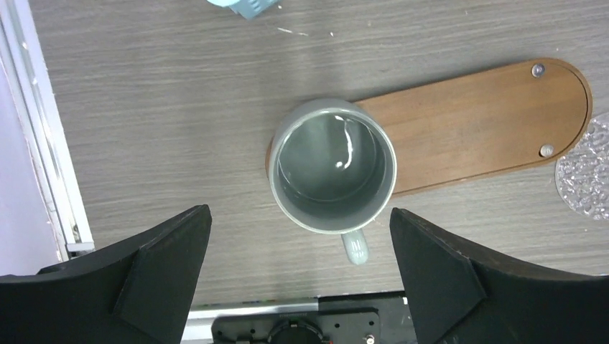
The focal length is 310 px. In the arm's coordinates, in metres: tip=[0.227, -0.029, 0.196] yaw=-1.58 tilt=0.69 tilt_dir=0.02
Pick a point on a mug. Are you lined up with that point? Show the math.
Mug: pixel (332, 164)
Spot straight below the gripper: (304, 164)
Gap right in the image ≈ 0.027 m
Gap up in the image ≈ -0.002 m
Image right, in the arm's axes = (cos(yaw), sin(yaw)) = (cos(-1.58), sin(-1.58)) = (-0.009, -1.000)
Image up, in the arm's axes = (-sin(yaw), cos(yaw)) = (1.000, -0.009)
Move = gap right × image right + gap up × image up = 0.027 × (-0.009, -1.000) + (-0.002) × (1.000, -0.009) = (-0.002, -0.027) m
Target = tip + move = (0.227, -0.029) + (-0.002, -0.027) = (0.225, -0.056) m
Length of the move = √((-0.002)² + (-0.027)²) = 0.027 m
Lined up (within 0.02 m)? 0.027 ≥ 0.02, so no
